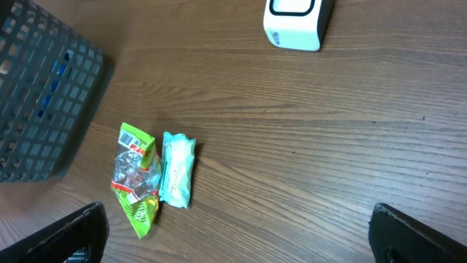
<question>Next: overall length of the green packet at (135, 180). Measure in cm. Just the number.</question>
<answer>17.1</answer>
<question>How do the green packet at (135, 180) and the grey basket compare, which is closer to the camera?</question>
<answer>green packet</answer>
